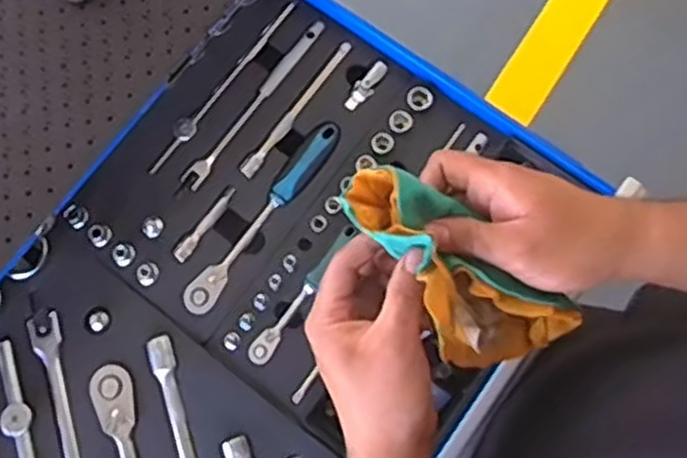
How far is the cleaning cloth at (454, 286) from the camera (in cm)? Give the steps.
Edge pixels: (351, 176), (539, 348)
Real size ~ 15.4 cm
Size in the image = sqrt((539 - 351)**2 + (348 - 176)**2) = 255 px
Focal length ~ 750 px
Depth = focal length * real size / size in the image = 750 * 15.4 / 255 = 45.3 cm
